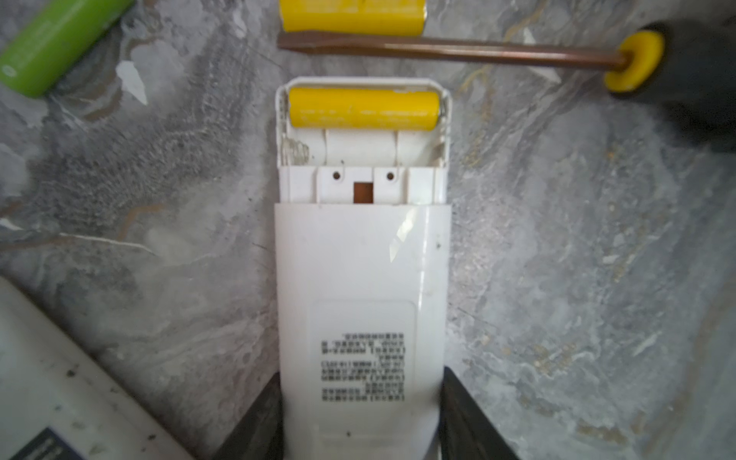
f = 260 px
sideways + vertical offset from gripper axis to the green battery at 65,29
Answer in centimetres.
left 8.1 cm, up 10.4 cm
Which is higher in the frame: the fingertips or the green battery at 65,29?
the green battery at 65,29
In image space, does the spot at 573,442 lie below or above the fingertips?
below
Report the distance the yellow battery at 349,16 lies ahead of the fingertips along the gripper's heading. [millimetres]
30 mm
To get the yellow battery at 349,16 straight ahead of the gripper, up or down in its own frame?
up
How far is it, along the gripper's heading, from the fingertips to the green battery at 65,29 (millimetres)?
29 mm
